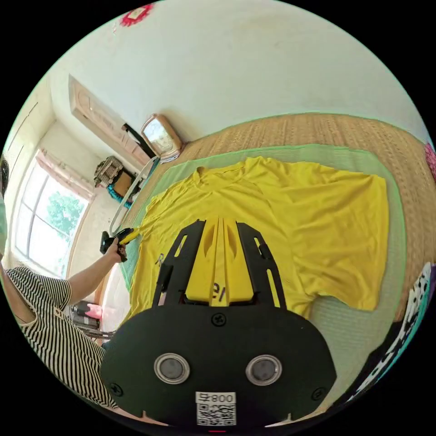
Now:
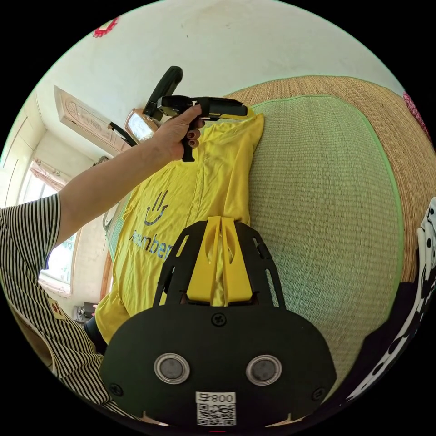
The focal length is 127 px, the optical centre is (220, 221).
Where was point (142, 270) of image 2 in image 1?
hidden
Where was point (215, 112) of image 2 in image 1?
moved
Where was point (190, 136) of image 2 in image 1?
moved
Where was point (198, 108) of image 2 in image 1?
moved
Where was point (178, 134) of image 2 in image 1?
moved
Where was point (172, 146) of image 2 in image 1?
moved
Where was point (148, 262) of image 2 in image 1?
hidden
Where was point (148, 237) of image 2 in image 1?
hidden
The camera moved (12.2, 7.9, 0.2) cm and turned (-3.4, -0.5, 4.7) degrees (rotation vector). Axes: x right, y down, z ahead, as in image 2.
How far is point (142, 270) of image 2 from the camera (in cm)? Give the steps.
In image 1: hidden, so can't triangulate
Depth ≈ 25.8 cm
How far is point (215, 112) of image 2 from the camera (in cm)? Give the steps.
In image 1: it moved, so can't triangulate
Depth ≈ 16.8 cm
